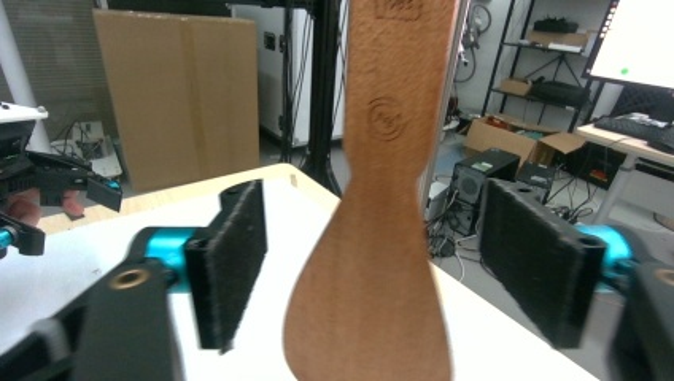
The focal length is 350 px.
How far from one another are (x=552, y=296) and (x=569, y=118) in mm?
3123

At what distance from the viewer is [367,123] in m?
0.101

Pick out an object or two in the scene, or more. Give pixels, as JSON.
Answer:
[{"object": "spatula", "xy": [382, 238]}]

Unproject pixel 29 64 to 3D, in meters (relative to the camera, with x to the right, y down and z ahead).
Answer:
(-1.913, -0.783, 2.138)

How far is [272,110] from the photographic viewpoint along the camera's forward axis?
2.486m

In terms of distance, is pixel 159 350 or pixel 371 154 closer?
pixel 159 350

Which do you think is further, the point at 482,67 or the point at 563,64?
the point at 482,67

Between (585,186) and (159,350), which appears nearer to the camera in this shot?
(159,350)

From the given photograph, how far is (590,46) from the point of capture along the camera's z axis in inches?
91.89

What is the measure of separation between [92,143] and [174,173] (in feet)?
1.810

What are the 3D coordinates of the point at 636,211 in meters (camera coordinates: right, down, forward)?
(1.800, 0.133, 2.059)

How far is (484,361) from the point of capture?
1.278 ft

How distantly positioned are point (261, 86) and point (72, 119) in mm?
1313

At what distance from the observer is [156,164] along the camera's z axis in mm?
1915

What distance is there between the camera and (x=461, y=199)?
5.536 ft

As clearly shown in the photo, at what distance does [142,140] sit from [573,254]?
2.083 metres

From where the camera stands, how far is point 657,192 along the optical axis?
4.783 ft

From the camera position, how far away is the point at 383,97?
0.098 m
